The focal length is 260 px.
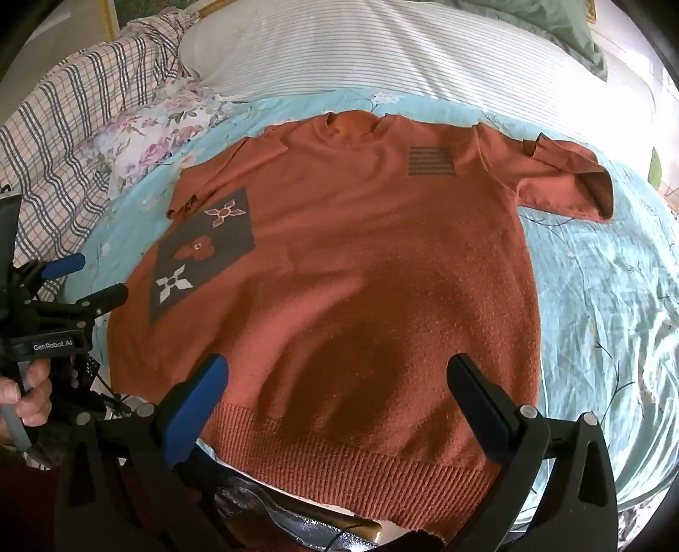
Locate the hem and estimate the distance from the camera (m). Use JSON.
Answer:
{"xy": [352, 463], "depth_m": 0.148}

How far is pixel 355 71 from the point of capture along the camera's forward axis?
0.469m

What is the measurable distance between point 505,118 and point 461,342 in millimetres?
533

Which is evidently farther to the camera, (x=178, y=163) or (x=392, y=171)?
(x=178, y=163)

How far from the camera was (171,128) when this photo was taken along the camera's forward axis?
0.515 metres

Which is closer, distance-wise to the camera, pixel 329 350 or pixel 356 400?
pixel 356 400

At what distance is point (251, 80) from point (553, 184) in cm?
74.2

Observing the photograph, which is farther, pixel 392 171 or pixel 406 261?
pixel 392 171

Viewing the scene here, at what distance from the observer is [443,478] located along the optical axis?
0.411ft

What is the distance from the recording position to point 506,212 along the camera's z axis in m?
0.249

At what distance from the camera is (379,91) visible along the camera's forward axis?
481mm

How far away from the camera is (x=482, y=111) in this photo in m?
0.420

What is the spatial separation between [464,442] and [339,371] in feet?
0.354

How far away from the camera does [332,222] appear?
303 mm

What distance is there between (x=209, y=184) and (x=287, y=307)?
278mm

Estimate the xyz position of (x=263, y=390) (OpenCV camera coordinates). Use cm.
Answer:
(-6.2, 9.1, 20.3)

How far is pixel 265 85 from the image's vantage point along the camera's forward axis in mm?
549

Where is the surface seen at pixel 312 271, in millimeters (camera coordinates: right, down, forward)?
(-24, -11, 262)
